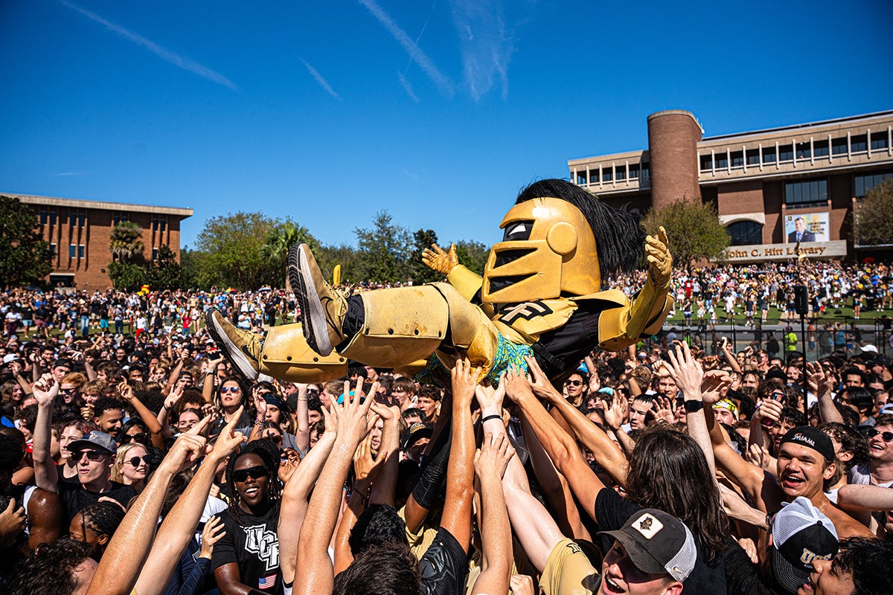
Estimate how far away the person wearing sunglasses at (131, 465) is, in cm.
430.1
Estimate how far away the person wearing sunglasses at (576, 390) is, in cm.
665.6
